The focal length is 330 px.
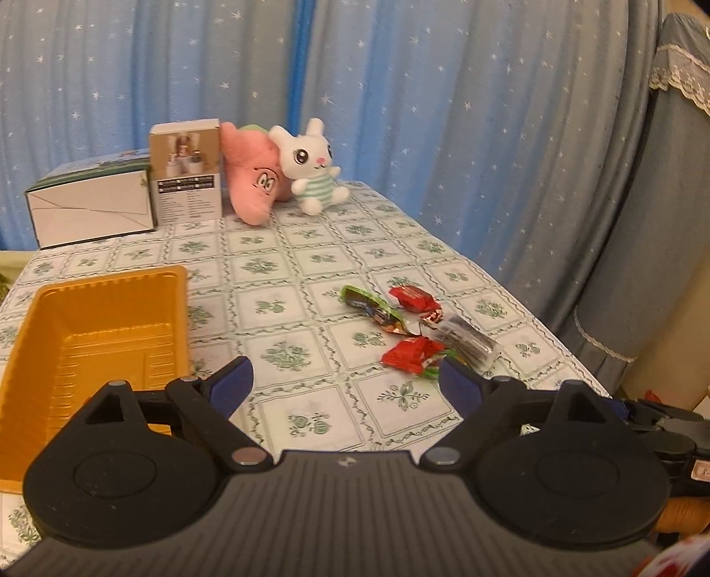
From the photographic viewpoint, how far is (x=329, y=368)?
346 mm

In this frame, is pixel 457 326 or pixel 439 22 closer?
pixel 457 326

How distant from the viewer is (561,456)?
51 millimetres

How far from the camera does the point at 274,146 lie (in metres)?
0.60

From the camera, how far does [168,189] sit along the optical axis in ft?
1.75

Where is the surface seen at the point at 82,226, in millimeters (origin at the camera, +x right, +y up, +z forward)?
(-492, 101, 466)

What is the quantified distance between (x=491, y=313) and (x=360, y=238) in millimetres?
264

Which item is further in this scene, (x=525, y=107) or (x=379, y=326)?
(x=525, y=107)

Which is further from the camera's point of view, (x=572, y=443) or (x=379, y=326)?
(x=379, y=326)

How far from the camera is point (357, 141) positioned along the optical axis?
814 mm

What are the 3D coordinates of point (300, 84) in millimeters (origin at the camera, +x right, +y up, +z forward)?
(-111, 471, 692)

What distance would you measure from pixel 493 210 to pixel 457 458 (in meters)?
1.15

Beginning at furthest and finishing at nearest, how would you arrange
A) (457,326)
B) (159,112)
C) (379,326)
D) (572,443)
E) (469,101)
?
(469,101) → (159,112) → (379,326) → (457,326) → (572,443)

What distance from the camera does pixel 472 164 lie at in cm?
89.2

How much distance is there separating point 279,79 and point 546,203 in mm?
965

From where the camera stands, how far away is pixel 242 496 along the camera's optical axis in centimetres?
4.8

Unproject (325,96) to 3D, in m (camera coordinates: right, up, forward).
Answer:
(-0.052, 0.447, 0.716)

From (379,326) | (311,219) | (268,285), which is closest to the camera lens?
(379,326)

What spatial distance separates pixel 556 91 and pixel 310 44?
2.602 ft

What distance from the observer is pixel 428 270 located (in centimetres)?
52.9

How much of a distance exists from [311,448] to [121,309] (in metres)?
0.28

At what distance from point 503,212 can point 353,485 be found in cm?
119.0

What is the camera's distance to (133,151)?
58.4cm
